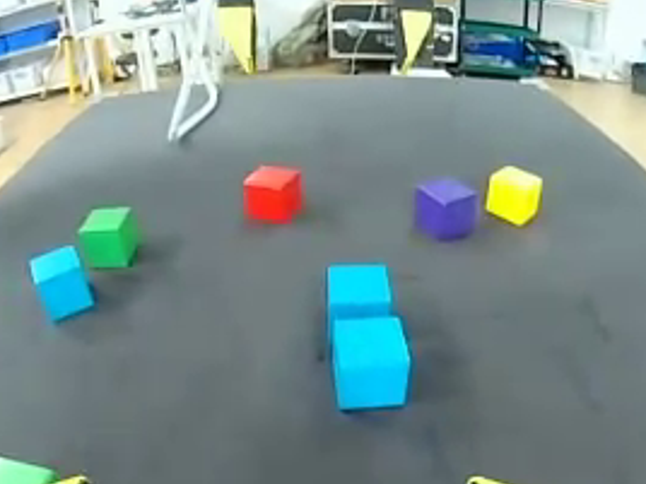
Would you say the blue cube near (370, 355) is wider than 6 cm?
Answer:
no
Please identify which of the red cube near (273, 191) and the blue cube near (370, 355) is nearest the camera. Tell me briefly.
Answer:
Should be the blue cube.
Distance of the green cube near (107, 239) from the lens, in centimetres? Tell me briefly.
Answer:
Depth: 31.6 cm.
